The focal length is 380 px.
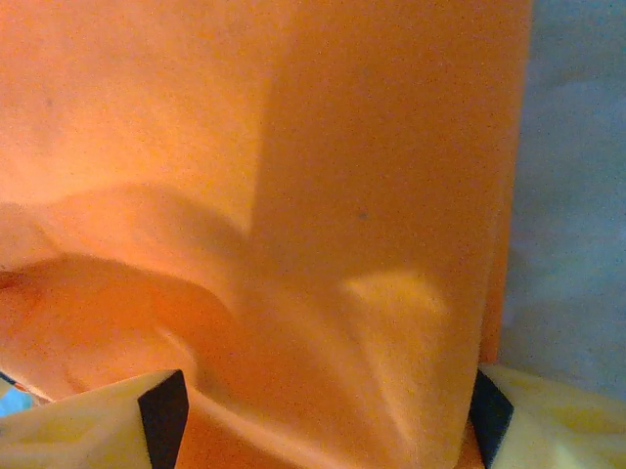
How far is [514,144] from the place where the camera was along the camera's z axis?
0.239 ft

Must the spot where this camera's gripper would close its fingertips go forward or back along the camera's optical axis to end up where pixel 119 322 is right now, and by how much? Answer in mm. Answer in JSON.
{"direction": "forward", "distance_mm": 27}

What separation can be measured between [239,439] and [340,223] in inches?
2.70

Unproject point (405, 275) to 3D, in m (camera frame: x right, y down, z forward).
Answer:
(0.020, 0.009, 0.085)

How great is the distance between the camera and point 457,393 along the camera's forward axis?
85mm

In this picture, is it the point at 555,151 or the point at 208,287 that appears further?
the point at 208,287

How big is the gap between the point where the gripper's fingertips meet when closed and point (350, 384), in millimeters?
7

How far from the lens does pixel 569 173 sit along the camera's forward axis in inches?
2.78

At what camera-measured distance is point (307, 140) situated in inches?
3.54

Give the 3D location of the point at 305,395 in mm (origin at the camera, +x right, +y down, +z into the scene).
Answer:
(-3, 42, 100)

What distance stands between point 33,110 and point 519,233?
0.486 ft

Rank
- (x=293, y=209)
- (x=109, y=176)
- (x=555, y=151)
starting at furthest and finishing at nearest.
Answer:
(x=109, y=176) → (x=293, y=209) → (x=555, y=151)

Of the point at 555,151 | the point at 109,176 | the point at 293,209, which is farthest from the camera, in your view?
the point at 109,176

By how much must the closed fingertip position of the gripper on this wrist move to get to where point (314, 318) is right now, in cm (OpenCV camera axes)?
(-0.2, -1.5, 0.5)

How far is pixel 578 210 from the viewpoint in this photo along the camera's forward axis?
0.236 feet

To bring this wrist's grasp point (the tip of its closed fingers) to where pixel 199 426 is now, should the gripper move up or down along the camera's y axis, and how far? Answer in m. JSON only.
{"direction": "down", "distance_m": 0.019}

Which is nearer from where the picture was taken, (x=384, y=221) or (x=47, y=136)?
(x=384, y=221)

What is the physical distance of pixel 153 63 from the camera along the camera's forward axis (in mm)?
105

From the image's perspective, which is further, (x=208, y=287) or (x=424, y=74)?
(x=208, y=287)

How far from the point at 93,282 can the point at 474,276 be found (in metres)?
0.120

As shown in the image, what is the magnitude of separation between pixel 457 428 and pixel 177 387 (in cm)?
6.5

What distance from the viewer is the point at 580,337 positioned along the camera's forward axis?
0.079m

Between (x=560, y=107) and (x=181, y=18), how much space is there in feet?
0.292

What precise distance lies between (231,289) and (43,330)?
0.073 meters

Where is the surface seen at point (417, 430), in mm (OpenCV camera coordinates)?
(23, 45, 87)

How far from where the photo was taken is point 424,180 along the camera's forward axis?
3.17 inches

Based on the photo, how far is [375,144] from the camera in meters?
0.083
